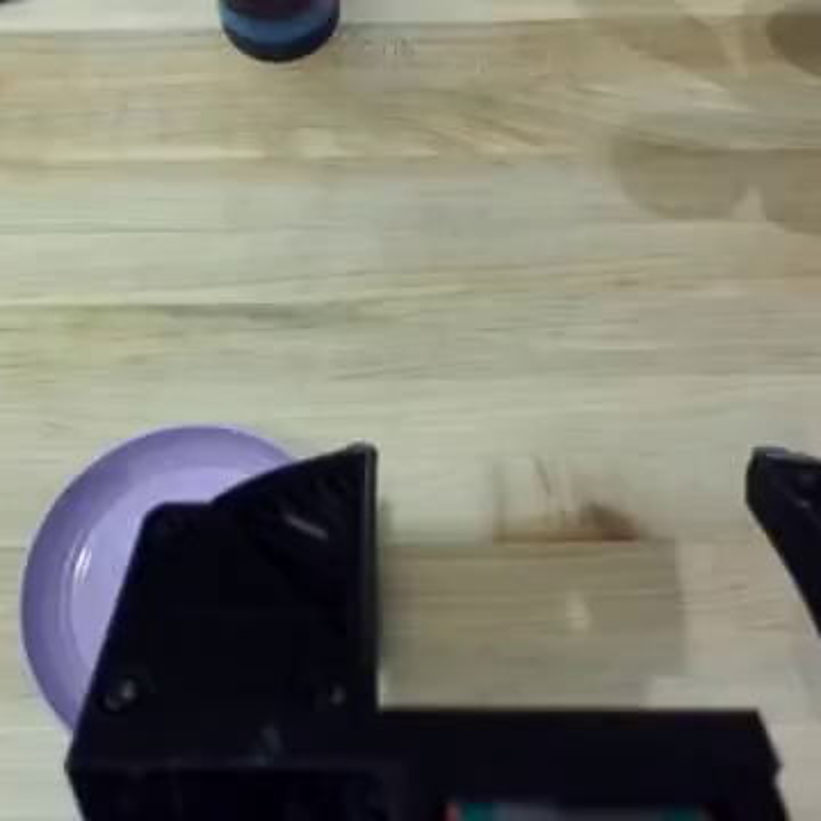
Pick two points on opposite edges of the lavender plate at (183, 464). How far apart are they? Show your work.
Real span ~ 14.9 cm
Opposite edges: (28, 657), (216, 427)
Span in the image = sqrt((216 - 28)**2 + (657 - 427)**2) = 297 px
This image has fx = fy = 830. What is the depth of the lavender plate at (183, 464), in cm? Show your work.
Distance from the camera = focal length * real span / span in the image = 830 * 14.9 / 297 = 41.6 cm
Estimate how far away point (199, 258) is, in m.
0.500
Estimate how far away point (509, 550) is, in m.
0.450
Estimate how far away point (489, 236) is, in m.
0.497
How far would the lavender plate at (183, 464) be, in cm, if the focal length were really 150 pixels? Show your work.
Distance from the camera = focal length * real span / span in the image = 150 * 14.9 / 297 = 7.5 cm
